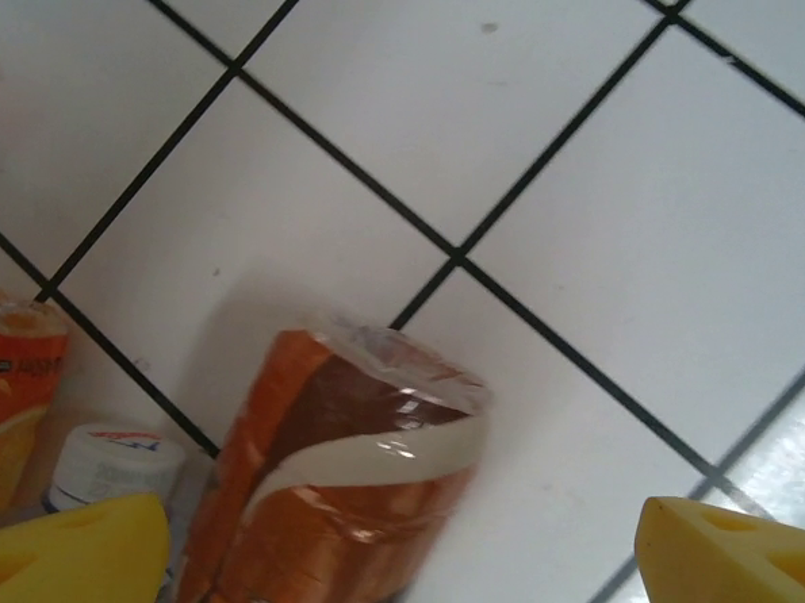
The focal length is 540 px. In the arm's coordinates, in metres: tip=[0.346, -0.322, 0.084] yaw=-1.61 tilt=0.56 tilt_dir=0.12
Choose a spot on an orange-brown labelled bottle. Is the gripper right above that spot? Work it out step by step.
Orange-brown labelled bottle: at (342, 514)
Going straight down, the gripper lands at: (408, 504)
Offset right in the picture: about -0.013 m
Offset up in the picture: about -0.003 m
Picture right, in the arm's axes = (cos(yaw), sin(yaw)) = (cos(-1.61), sin(-1.61)) = (-0.039, -0.999)
Picture up, in the arm's axes = (-sin(yaw), cos(yaw)) = (0.999, -0.039)
Move = offset right * picture right + offset up * picture up = -0.013 * (-0.039, -0.999) + (-0.003) * (0.999, -0.039) = (-0.002, 0.013) m
Target = tip + move = (0.346, -0.322) + (-0.002, 0.013) = (0.344, -0.309) m
Distance to move = sqrt((-0.002)^2 + 0.013^2) = 0.013 m
Lined up (within 0.02 m)? 0.013 < 0.02, so yes
